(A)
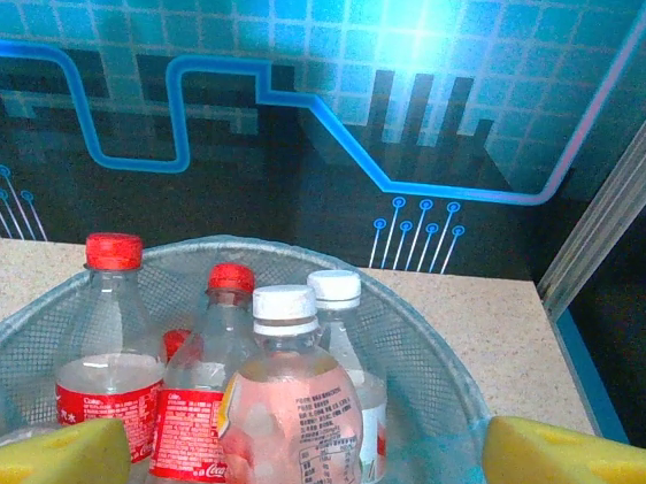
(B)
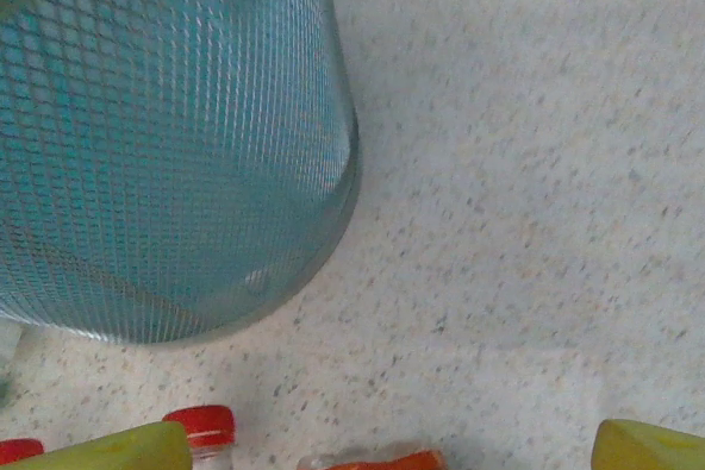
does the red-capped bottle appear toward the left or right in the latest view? left
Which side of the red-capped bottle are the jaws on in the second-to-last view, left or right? right
